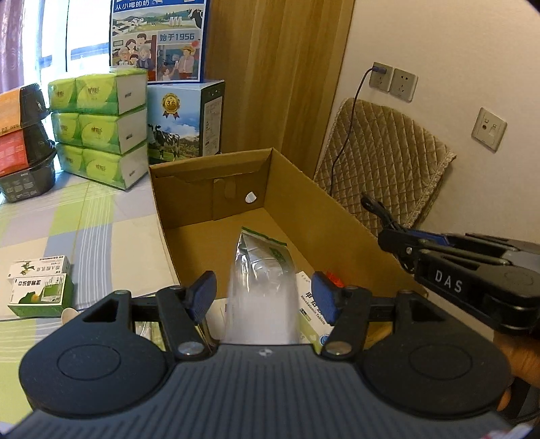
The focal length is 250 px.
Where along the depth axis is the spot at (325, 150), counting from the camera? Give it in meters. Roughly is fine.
about 0.86 m
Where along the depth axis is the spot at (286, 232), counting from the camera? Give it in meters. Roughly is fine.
about 0.45 m
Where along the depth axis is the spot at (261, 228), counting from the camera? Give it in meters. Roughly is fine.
about 0.46 m
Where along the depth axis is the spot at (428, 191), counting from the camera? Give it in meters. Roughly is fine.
about 0.56 m
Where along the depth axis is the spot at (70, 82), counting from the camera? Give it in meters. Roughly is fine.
about 0.35 m
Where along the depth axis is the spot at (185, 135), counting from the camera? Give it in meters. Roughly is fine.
about 0.51 m
